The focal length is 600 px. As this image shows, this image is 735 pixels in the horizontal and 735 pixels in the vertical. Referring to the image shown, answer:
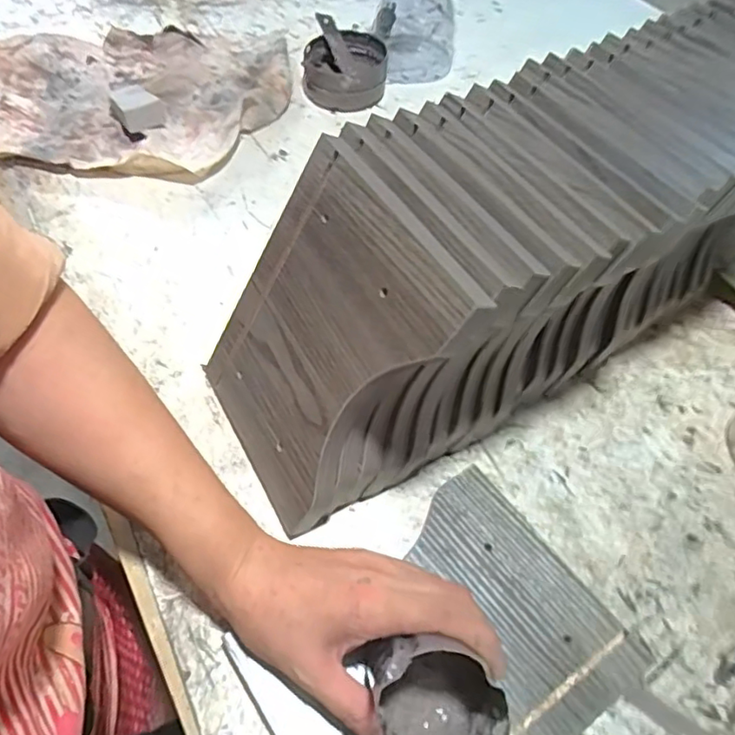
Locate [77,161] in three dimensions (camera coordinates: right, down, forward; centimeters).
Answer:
(-29.0, -20.4, 57.1)

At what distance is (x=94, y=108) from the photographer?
0.64 m

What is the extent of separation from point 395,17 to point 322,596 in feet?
2.26

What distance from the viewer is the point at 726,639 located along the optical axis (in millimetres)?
370

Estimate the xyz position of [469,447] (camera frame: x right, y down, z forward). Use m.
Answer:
(0.070, 0.057, 0.428)

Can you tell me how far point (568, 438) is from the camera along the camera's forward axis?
441 millimetres

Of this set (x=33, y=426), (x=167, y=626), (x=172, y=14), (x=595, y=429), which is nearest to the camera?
(x=33, y=426)

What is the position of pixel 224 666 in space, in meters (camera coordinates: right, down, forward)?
(-0.082, 0.169, 0.326)

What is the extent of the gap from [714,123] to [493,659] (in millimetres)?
328

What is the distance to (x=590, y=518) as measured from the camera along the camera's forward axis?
1.333 ft

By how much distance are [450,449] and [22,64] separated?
649 millimetres

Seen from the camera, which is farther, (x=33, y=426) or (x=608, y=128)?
(x=608, y=128)

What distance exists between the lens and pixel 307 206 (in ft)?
1.14

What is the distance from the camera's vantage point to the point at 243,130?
62.8 centimetres

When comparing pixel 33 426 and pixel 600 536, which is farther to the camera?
pixel 600 536

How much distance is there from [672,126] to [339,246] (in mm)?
208

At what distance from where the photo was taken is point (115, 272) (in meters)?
0.50

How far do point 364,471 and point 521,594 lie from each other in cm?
11.6

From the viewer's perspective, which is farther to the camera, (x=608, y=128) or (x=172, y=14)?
(x=172, y=14)

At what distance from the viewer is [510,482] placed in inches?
16.33

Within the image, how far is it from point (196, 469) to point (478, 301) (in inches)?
6.91

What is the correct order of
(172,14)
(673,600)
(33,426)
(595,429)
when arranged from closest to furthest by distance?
1. (33,426)
2. (673,600)
3. (595,429)
4. (172,14)

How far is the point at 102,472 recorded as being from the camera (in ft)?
0.96
